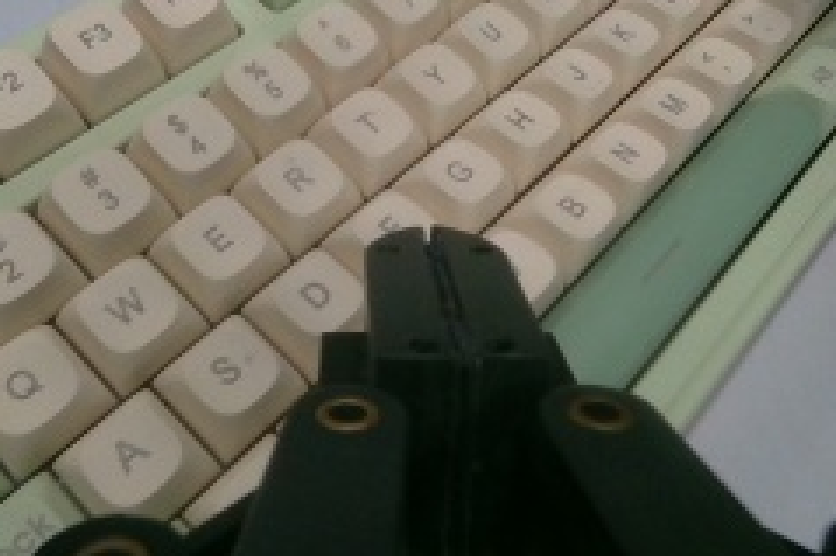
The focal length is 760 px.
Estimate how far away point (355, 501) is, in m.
0.061
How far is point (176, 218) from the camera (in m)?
0.134
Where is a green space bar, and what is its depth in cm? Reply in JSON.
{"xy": [617, 316], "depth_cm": 13.1}
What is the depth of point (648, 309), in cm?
13.2
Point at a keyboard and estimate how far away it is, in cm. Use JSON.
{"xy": [540, 40], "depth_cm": 16.6}
